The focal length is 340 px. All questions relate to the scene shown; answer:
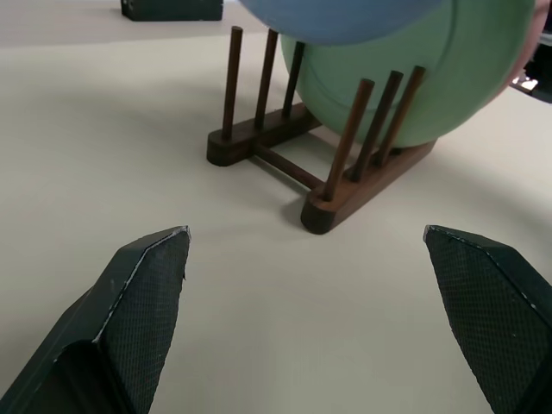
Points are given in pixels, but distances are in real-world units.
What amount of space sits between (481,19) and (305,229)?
173 millimetres

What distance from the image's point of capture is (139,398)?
67mm

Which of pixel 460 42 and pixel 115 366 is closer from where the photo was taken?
pixel 115 366

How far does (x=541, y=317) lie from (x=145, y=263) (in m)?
0.076

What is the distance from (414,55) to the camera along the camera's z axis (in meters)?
0.235

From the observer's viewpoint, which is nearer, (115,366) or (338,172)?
(115,366)

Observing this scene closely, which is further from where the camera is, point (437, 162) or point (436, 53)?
point (437, 162)

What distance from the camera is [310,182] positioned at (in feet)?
0.823

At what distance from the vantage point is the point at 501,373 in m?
0.069

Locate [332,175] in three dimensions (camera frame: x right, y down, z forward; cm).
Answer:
(3.6, -2.1, 21.4)

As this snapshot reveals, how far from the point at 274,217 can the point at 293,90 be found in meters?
0.133

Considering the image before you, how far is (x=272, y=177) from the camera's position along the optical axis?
27.1cm

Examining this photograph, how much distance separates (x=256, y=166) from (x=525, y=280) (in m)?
0.227

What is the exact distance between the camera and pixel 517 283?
0.066 meters

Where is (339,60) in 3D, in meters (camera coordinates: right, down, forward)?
(0.051, -0.119, 0.270)

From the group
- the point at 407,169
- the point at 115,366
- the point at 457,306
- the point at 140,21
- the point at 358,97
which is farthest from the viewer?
the point at 140,21

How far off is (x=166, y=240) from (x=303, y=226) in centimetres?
15.5

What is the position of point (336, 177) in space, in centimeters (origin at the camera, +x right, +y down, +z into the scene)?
(3.9, -2.0, 21.4)

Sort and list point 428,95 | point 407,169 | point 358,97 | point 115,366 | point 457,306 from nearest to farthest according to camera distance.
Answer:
point 115,366 < point 457,306 < point 358,97 < point 428,95 < point 407,169

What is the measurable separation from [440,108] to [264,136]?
0.137 metres

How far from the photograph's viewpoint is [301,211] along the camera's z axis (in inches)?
9.14

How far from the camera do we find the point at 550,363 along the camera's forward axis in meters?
0.058

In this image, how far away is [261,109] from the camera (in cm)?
28.4
